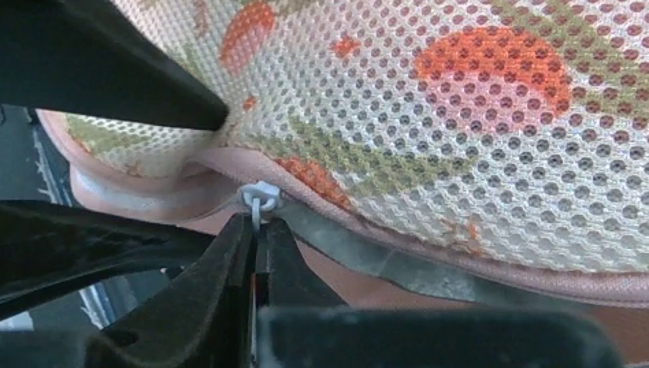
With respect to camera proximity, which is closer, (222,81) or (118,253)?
(118,253)

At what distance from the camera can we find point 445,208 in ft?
0.379

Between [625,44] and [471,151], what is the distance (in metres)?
0.032

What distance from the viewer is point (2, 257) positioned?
9.3 centimetres

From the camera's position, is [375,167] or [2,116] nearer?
[375,167]

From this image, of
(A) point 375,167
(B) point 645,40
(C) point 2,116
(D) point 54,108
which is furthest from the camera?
(C) point 2,116

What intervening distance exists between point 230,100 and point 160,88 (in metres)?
0.021

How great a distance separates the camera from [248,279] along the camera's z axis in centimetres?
10.2

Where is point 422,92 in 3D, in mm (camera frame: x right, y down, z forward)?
(20, -19, 122)

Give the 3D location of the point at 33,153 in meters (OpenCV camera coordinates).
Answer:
(-0.163, -0.017, 0.320)

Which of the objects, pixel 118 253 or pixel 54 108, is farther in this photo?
pixel 54 108

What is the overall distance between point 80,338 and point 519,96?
97 mm

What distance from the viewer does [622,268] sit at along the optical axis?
10.2cm

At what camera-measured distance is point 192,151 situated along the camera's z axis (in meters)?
0.163

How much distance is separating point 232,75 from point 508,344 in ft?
0.449

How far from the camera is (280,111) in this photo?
5.67 inches

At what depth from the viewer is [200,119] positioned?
15.9 centimetres

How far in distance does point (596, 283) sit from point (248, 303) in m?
0.059

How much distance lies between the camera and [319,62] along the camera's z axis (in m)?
0.140

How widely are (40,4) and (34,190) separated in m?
0.231

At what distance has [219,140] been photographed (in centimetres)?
15.7

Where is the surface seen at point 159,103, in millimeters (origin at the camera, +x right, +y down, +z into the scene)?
(-43, -21, 150)

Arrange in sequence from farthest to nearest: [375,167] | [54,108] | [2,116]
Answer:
[2,116]
[54,108]
[375,167]
